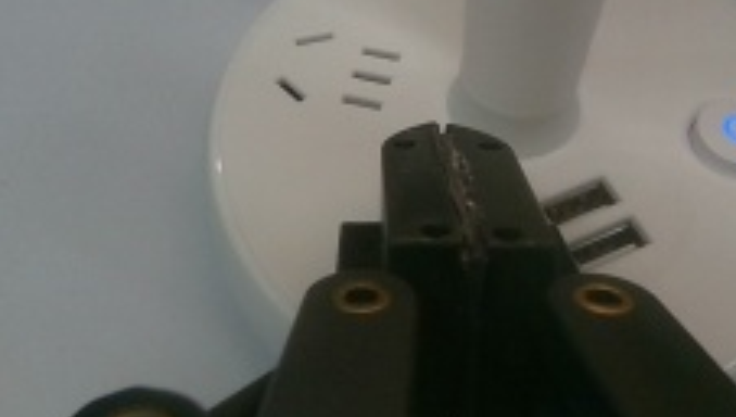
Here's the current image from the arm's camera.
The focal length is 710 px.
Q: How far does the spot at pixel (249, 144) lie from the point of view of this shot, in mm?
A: 129
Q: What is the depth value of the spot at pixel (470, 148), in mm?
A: 99
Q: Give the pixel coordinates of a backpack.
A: Not found.
